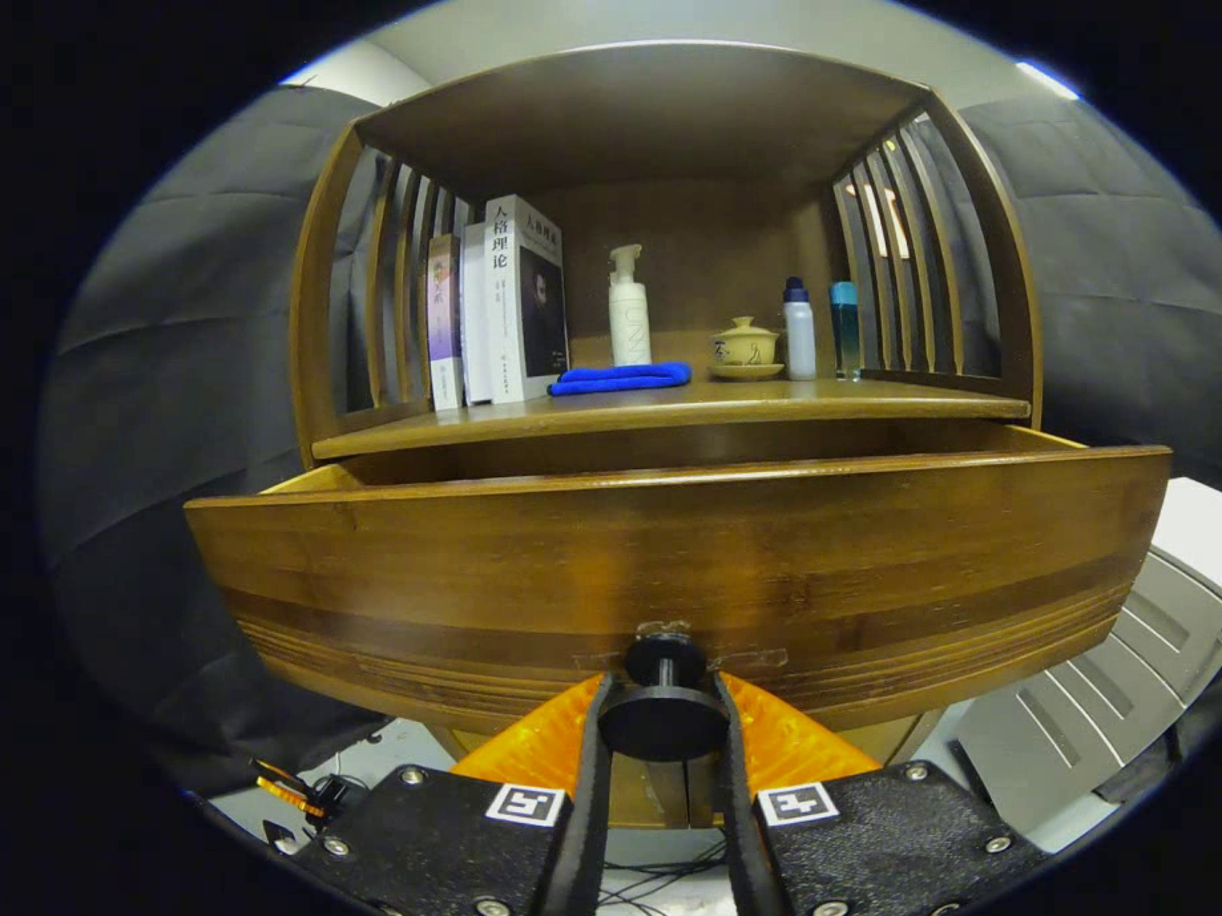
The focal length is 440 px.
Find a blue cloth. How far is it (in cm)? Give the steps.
Location: (621, 380)
Opposite edges: (551, 383), (691, 372)
Apparent size = √((691 − 551)² + (383 − 372)²) = 140 px
Physical size ≈ 13.9 cm
Depth = focal length × physical size / apparent size = 440 × 13.9 / 140 = 43.7 cm
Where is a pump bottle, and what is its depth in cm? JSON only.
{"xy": [629, 309], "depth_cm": 43.1}
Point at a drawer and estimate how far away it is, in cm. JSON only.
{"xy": [677, 565], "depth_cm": 12.4}
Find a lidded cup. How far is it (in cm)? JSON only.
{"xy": [746, 348], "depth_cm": 43.1}
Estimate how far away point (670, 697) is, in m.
0.100
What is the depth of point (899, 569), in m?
0.123
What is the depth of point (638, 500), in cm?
11.7
